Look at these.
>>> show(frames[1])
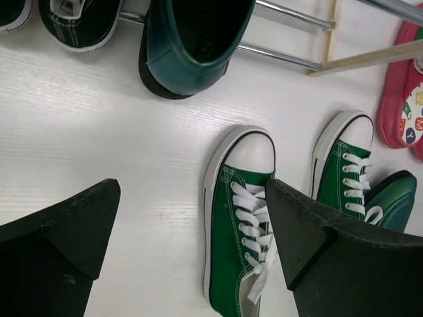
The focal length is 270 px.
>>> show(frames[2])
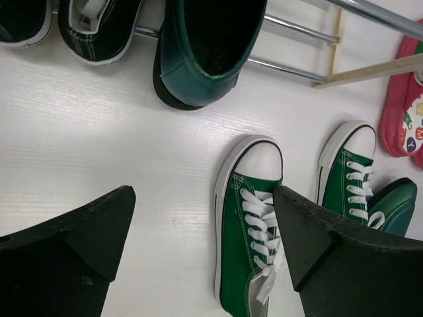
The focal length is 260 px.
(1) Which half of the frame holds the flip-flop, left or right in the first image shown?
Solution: right
